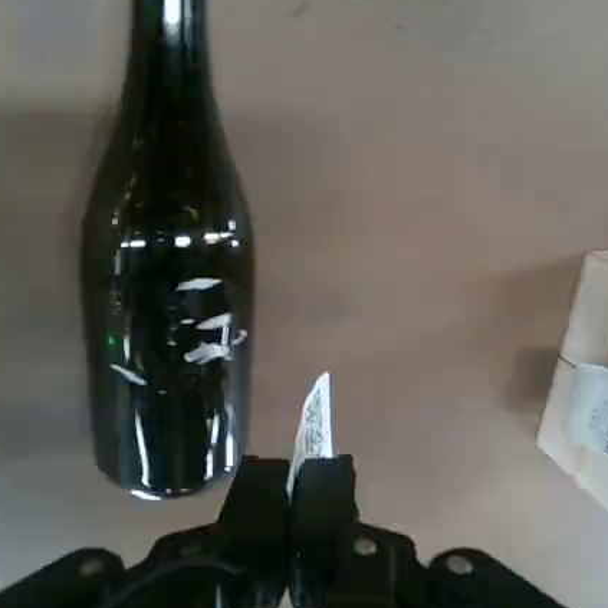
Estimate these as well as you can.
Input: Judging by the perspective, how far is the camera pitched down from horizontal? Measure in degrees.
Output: 58°
